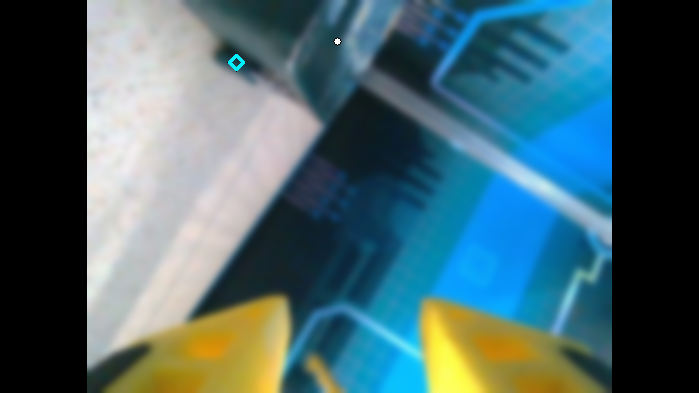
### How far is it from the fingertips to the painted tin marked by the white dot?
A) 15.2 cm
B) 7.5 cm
A)

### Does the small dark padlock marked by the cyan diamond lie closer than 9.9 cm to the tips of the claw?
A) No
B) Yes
A)

